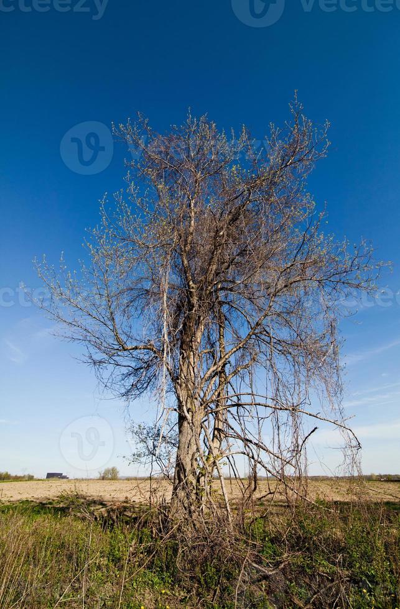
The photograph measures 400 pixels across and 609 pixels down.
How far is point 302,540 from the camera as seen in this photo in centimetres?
574

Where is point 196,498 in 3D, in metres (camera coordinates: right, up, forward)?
(-0.05, -2.74, 5.50)

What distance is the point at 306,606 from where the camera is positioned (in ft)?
13.8

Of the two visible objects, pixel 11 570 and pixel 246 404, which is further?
pixel 246 404

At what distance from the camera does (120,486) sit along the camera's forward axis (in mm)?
15148

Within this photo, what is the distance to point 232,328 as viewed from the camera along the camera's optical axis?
23.7 ft

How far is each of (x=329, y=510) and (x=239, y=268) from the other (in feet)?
13.6

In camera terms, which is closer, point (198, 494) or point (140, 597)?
point (140, 597)

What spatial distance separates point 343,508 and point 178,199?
7386 millimetres

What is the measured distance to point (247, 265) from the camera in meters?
6.80

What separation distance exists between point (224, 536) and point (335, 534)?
2.26 meters

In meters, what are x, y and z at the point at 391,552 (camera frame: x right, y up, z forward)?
(2.75, -3.56, 5.59)

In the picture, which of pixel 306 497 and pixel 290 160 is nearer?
pixel 306 497

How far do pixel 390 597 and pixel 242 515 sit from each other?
6.10 feet

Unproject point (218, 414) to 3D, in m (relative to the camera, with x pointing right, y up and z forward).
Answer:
(0.30, -1.83, 6.46)

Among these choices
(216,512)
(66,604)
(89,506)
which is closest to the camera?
(66,604)

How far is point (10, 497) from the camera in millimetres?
12266

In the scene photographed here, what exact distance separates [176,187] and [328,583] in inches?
260

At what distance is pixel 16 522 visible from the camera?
6.50 m

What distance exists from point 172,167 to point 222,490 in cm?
576

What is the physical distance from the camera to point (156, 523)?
18.2 ft

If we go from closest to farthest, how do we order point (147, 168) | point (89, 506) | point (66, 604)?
1. point (66, 604)
2. point (147, 168)
3. point (89, 506)

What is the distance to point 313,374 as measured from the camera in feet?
21.0
